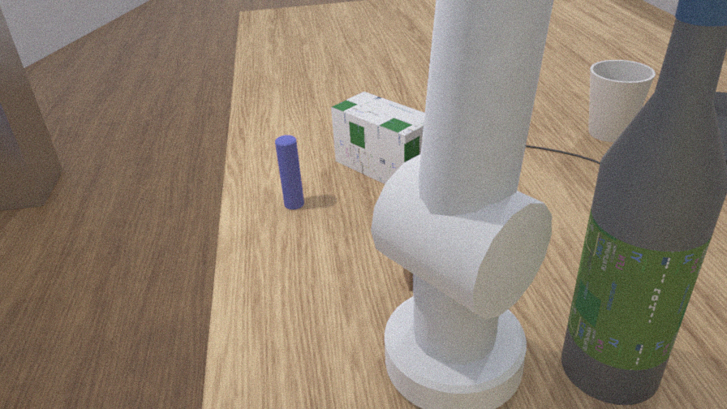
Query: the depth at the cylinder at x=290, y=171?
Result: roughly 66.6 cm
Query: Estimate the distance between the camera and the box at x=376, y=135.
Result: roughly 70.4 cm
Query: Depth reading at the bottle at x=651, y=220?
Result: roughly 36.2 cm
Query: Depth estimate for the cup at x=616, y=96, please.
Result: roughly 75.0 cm
